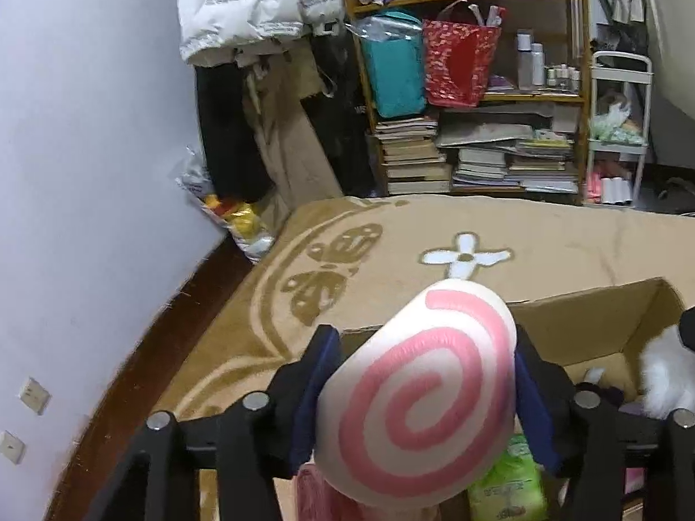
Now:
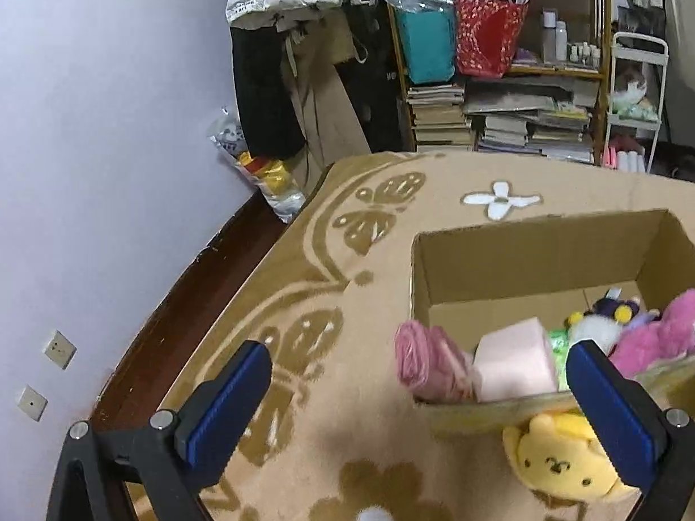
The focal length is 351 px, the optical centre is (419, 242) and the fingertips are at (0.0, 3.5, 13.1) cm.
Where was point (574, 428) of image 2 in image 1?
out of view
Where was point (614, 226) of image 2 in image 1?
[597, 303]
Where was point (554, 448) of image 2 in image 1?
out of view
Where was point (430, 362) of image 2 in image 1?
[332, 518]
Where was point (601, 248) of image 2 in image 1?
[579, 327]
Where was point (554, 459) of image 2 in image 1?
out of view
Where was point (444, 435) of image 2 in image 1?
out of view
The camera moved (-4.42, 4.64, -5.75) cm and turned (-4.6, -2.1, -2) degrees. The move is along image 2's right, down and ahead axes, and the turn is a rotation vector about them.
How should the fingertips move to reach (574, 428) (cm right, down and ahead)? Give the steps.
In image 1: out of view, so can't triangulate
Depth ≈ 20.5 cm
Right of the camera ≈ 11.0 cm
Down from the camera ≈ 13.2 cm
Offset = (right, down, depth) − fingertips = (11.0, 13.2, 20.5) − (0.0, 3.5, 13.1) = (11.0, 9.7, 7.4) cm
Is that point where the fingertips would close? no
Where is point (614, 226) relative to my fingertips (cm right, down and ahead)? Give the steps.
In image 1: (597, 303)
Lens distortion: too large to triangulate
Depth ≈ 28.2 cm
Right of the camera ≈ 17.7 cm
Down from the camera ≈ -1.5 cm
Offset = (right, down, depth) − fingertips = (17.7, -1.5, 28.2) − (0.0, 3.5, 13.1) = (17.7, -5.0, 15.1) cm
Is that point where the fingertips would close? no
